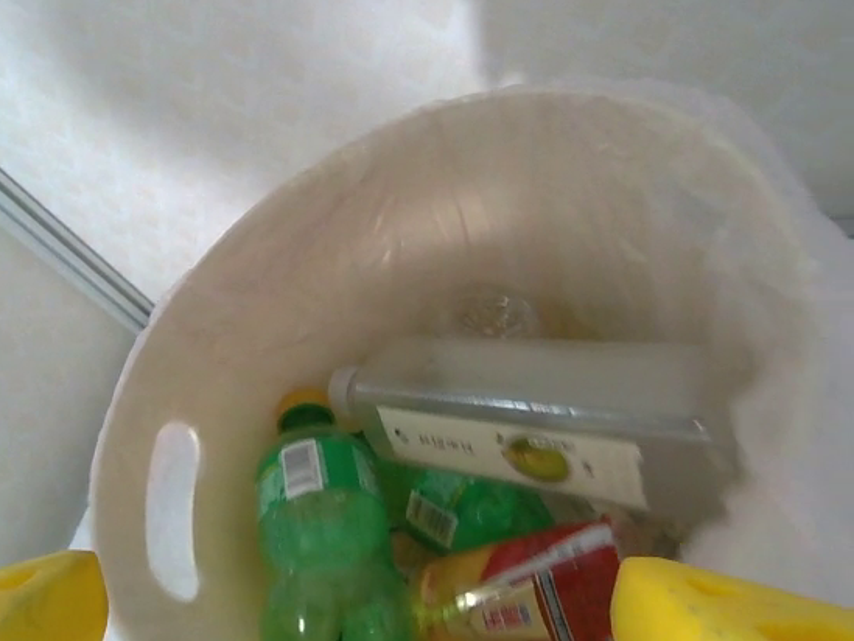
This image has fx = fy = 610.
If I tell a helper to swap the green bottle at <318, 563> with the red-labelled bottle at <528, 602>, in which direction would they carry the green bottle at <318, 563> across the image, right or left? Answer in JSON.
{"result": "right"}
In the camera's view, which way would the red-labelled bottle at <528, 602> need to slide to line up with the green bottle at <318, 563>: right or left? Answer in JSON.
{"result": "left"}
